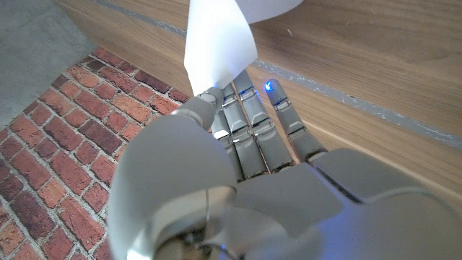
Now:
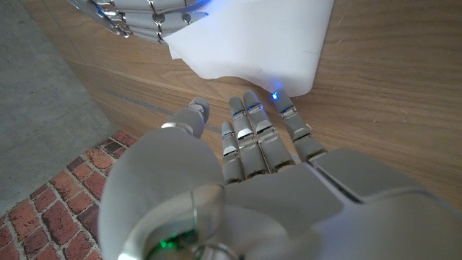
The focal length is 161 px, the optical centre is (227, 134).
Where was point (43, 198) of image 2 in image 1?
[38, 113]
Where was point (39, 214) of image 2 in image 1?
[40, 127]
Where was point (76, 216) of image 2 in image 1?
[76, 129]
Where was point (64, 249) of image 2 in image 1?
[75, 154]
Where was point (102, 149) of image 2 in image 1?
[84, 67]
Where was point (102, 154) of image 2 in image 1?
[85, 72]
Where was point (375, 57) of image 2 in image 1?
out of view
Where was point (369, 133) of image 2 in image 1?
[339, 38]
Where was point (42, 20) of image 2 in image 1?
out of view
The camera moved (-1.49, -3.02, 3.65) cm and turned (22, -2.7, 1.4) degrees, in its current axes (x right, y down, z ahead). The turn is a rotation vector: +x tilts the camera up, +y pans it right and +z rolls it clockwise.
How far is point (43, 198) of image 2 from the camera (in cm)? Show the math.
In image 1: (38, 113)
Lens distortion: small, but non-square pixels can throw off triangulation
Depth ≈ 61.8 cm
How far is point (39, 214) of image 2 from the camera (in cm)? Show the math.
In image 1: (40, 127)
Lens distortion: small, but non-square pixels can throw off triangulation
Depth ≈ 56.9 cm
